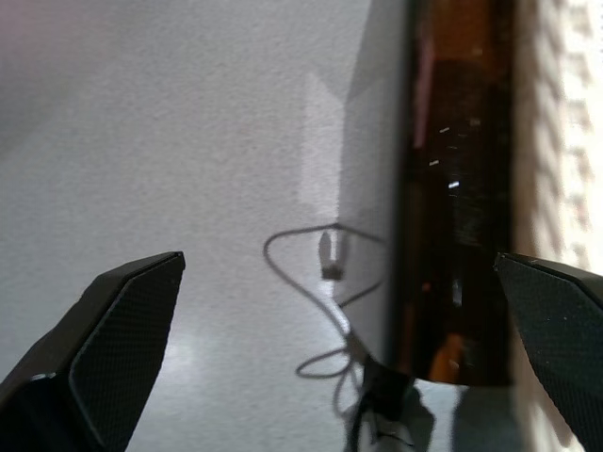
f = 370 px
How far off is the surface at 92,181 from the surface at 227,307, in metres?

Looks like 0.312 metres.

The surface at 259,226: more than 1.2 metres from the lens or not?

No

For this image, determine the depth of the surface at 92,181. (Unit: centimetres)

Maybe 60.6 centimetres.

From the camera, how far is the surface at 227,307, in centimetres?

Somewhere near 54.4 centimetres.

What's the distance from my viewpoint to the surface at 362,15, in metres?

Depth: 0.540 metres.

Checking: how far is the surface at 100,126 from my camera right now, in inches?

The camera is 24.2 inches from the surface at 100,126.

